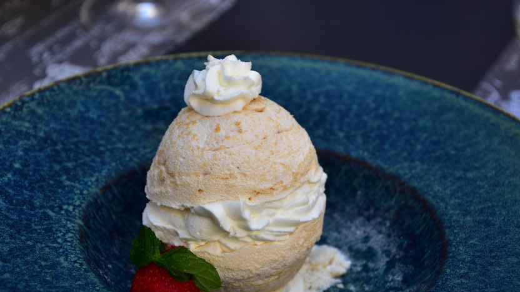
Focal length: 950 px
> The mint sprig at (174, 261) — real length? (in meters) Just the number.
0.039
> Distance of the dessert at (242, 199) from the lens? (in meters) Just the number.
0.380
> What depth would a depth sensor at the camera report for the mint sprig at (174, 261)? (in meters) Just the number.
0.376
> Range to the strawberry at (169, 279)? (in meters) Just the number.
0.377
